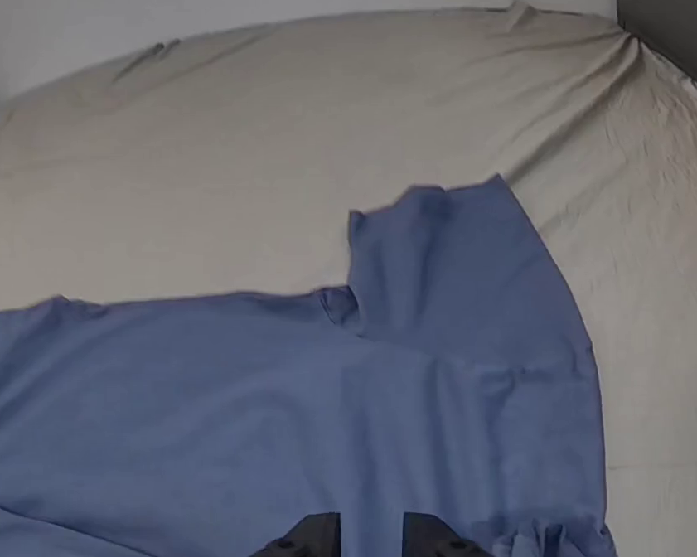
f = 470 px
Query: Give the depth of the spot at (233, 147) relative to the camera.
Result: Close to 64.2 centimeters.
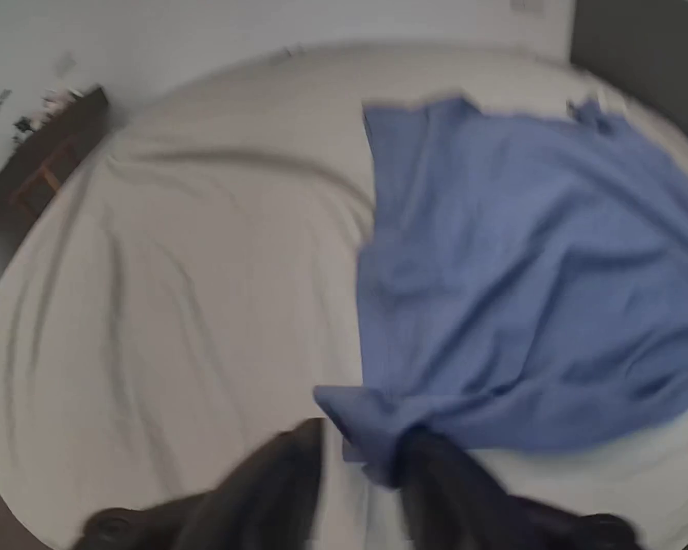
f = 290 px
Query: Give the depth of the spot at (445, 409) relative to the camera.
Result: Close to 14.6 centimeters.
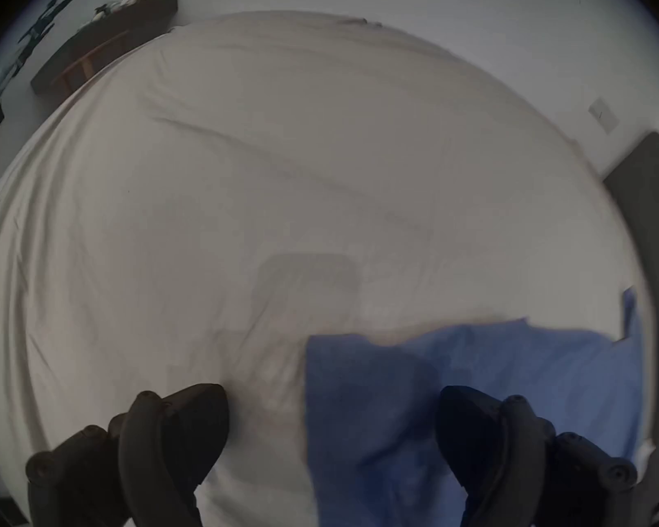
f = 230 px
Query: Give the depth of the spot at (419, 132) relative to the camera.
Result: Close to 15.9 centimeters.
